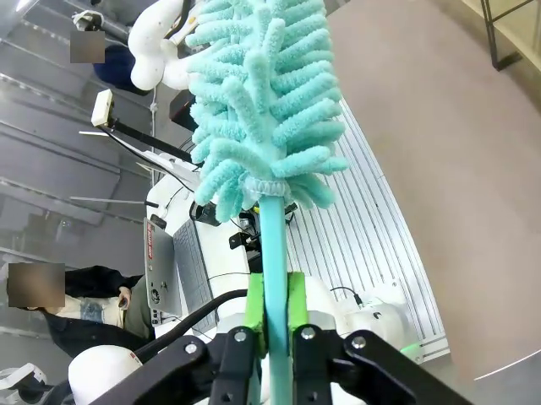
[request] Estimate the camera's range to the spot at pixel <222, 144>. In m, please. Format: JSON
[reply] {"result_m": 0.108}
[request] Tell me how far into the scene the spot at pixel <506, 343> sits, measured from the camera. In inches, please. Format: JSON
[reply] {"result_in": 16.7}
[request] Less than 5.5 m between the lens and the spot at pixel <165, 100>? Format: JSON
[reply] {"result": true}
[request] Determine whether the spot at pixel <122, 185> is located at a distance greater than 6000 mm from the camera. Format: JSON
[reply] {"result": false}
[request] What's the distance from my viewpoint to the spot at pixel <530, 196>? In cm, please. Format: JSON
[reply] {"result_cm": 46.3}
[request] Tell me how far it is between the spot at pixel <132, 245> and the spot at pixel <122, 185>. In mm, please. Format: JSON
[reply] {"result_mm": 744}
